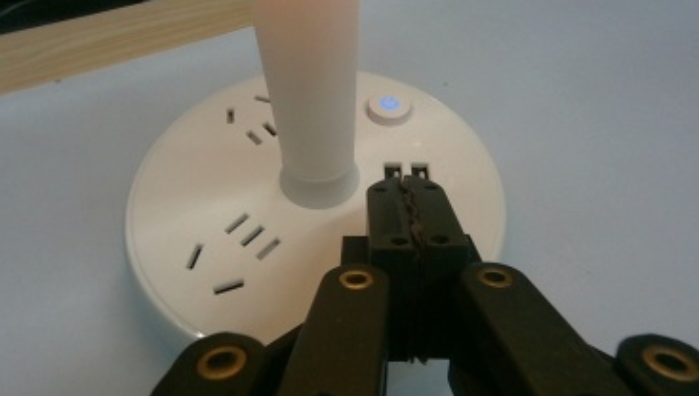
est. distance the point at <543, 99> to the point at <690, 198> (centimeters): 7.5
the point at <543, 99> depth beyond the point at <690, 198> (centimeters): 3.7
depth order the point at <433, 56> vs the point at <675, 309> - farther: point at <433, 56>
